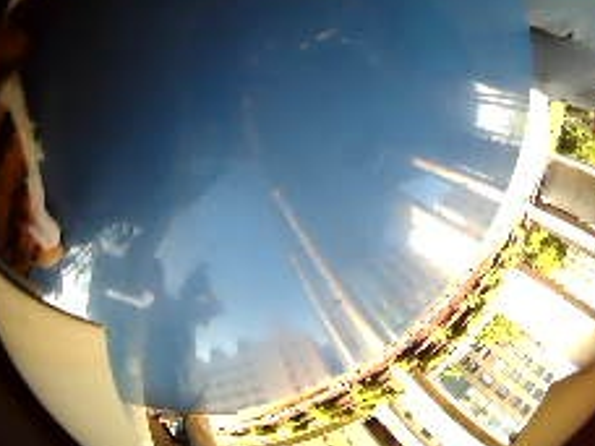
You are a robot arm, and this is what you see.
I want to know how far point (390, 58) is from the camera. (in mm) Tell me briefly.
Its depth is about 57 mm.
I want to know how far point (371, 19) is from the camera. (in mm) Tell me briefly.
Its depth is about 47 mm.
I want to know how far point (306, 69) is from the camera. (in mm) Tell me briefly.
Its depth is about 53 mm.
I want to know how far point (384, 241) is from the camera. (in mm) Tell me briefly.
Its depth is about 111 mm.
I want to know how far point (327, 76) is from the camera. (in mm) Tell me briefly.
Its depth is about 56 mm.
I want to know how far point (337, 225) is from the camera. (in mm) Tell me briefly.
Its depth is about 93 mm.
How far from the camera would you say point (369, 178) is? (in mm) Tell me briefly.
That's 85 mm.
